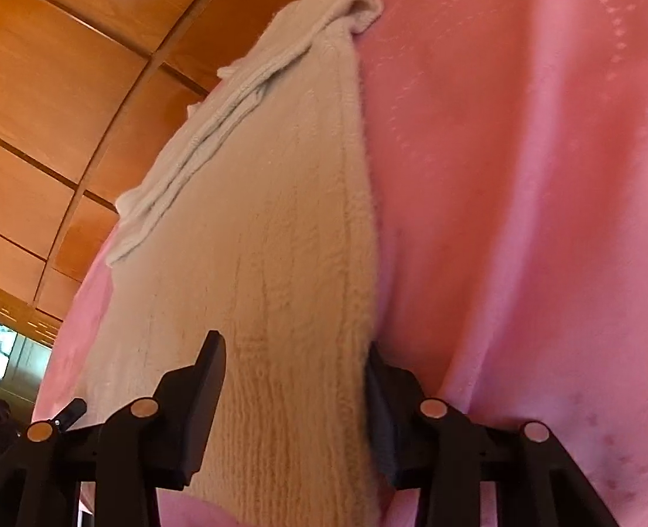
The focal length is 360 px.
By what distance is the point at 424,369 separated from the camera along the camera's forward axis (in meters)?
0.10

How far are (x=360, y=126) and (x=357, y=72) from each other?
0.178ft

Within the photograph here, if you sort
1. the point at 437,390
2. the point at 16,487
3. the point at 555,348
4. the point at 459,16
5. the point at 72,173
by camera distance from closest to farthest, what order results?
the point at 16,487 → the point at 555,348 → the point at 437,390 → the point at 459,16 → the point at 72,173

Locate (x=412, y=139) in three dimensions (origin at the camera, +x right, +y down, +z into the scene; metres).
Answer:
(0.041, -0.055, 0.151)

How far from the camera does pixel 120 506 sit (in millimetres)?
44

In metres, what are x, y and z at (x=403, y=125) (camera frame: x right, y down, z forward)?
(0.039, -0.065, 0.159)

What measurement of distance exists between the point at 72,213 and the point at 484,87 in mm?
903

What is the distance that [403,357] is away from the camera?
0.365 feet

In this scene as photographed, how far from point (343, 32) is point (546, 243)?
21.7 centimetres

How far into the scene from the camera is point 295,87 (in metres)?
0.24

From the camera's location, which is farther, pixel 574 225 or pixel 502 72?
pixel 502 72

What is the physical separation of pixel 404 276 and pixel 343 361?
0.04 m

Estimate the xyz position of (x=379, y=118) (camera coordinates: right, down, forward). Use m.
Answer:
(0.030, -0.075, 0.174)

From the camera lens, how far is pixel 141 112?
0.56 m

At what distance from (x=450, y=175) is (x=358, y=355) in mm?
73

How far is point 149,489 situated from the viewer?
53 mm

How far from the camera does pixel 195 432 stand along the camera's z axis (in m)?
0.07

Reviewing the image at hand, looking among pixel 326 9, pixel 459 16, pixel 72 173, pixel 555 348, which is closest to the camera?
pixel 555 348

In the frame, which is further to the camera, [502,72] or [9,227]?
[9,227]

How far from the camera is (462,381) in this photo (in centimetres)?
9.2

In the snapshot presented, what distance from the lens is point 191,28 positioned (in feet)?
1.49

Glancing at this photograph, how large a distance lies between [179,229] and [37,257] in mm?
890
